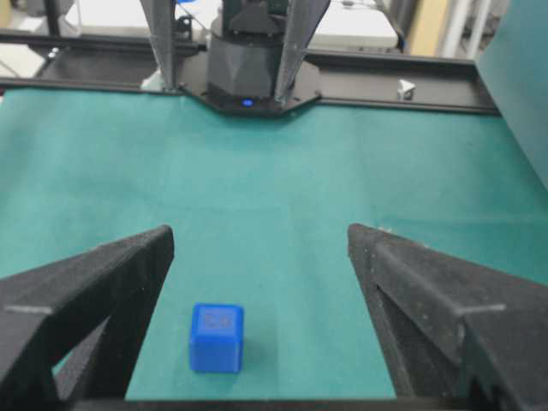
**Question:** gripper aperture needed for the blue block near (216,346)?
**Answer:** About 3.8 centimeters across.

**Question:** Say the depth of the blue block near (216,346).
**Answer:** 41.0 centimeters from the camera.

